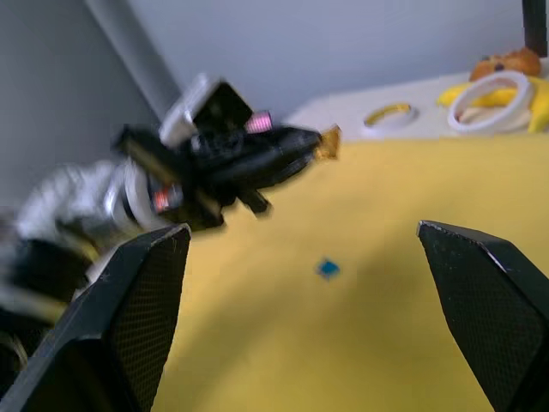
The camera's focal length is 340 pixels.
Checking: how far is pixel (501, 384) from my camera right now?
6.8cm

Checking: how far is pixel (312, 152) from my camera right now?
17.7cm

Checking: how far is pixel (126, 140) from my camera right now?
16.9cm

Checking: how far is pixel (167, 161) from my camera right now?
18.6cm

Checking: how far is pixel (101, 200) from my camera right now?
23.4cm

